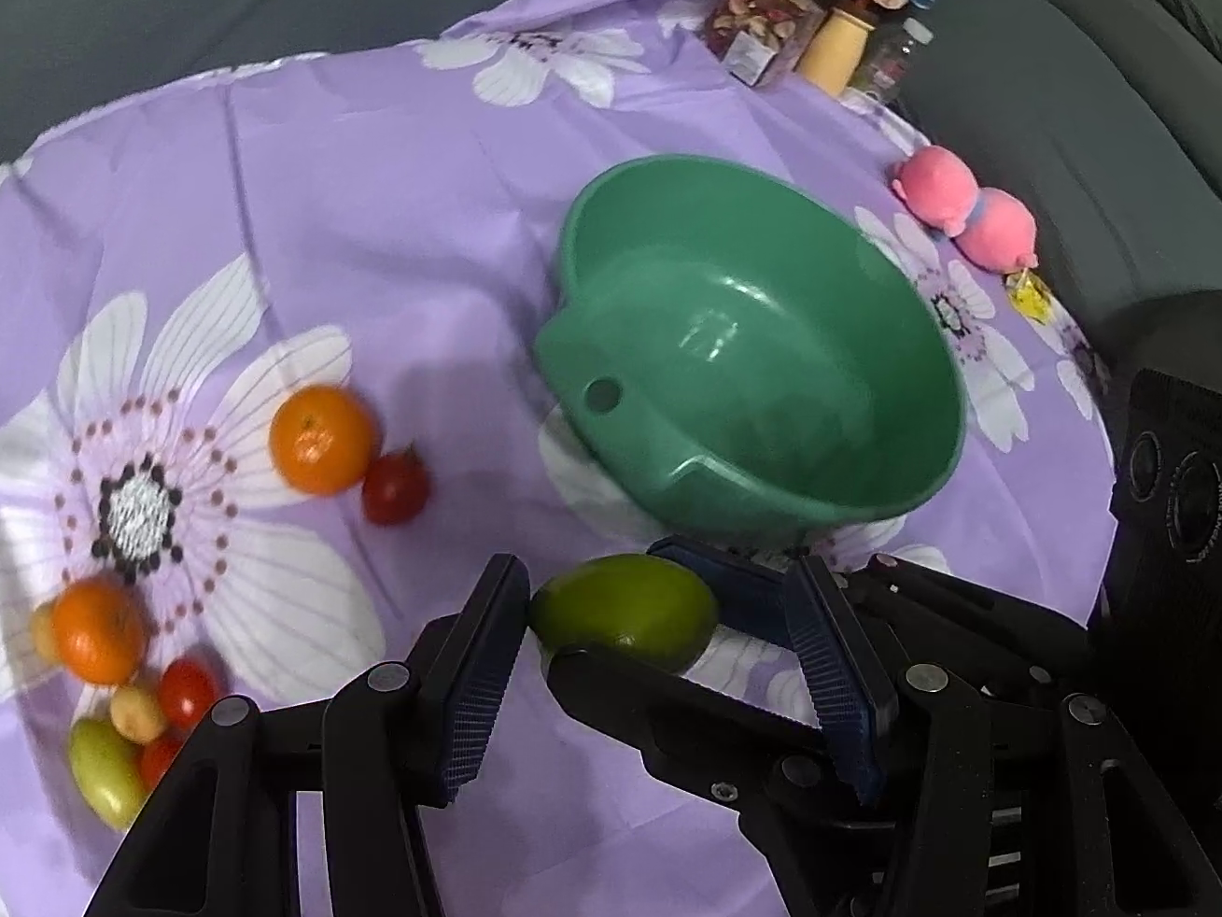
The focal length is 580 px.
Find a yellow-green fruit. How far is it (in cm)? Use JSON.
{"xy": [646, 606], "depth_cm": 11.3}
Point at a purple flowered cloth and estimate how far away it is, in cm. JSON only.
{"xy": [226, 240], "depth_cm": 23.3}
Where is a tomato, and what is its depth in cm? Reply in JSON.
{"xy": [397, 485], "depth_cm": 21.0}
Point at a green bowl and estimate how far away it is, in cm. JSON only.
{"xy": [760, 379], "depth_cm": 32.6}
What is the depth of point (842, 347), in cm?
33.9
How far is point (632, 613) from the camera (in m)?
0.11
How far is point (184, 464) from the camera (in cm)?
18.4
